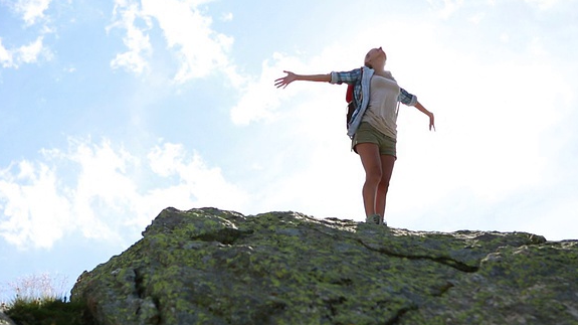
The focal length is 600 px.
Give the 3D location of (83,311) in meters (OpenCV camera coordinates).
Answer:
(-2.29, 1.66, 6.69)

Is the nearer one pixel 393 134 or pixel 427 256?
pixel 427 256

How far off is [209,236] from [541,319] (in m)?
3.84

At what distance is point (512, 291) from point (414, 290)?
0.99 m

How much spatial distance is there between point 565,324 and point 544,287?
70 cm

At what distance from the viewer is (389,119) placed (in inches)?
386

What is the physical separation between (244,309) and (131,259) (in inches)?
83.8

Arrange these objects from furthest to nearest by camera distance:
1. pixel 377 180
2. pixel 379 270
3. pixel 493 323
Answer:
1. pixel 377 180
2. pixel 379 270
3. pixel 493 323

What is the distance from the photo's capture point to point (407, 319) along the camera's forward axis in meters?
5.75

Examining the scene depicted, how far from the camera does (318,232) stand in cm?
759

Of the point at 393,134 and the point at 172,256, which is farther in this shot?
the point at 393,134

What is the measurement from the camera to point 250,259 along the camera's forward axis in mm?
6522

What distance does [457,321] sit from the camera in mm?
5679

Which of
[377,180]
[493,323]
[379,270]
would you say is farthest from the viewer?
[377,180]

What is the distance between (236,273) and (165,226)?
175 cm

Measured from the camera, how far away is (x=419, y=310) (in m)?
5.89

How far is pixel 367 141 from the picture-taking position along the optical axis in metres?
9.46

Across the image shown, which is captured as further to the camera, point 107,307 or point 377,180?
point 377,180

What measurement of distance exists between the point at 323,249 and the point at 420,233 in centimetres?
163

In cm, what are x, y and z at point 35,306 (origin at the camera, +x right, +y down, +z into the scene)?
(-283, 161, 670)

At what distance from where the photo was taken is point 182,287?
611cm

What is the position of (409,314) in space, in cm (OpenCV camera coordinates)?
(118, 148, 582)

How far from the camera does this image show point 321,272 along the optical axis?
6.47m
